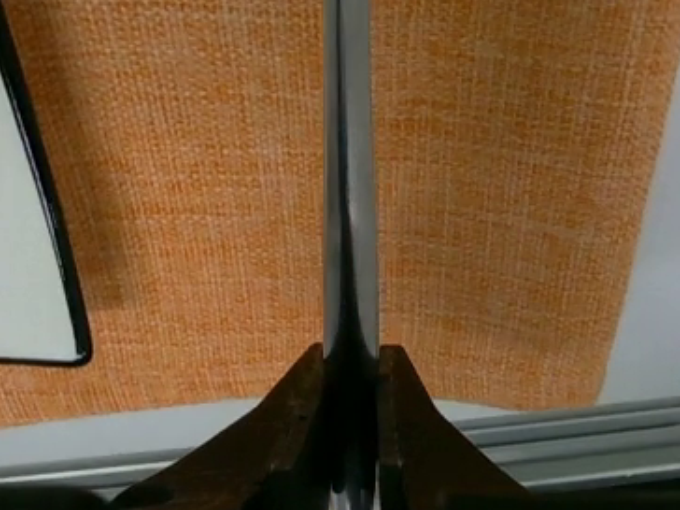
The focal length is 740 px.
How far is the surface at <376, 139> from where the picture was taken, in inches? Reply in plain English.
In camera coordinates, the surface at <376, 139> has a depth of 6.7 inches.
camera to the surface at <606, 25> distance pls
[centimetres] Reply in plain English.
The depth of the surface at <606, 25> is 14.8 centimetres.
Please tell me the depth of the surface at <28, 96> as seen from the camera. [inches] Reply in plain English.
The surface at <28, 96> lies at roughly 5.7 inches from the camera.
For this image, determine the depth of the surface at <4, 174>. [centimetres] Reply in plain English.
Seen from the camera, the surface at <4, 174> lies at a depth of 15.4 centimetres.
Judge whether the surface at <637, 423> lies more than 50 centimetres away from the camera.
no
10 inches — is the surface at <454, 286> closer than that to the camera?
yes
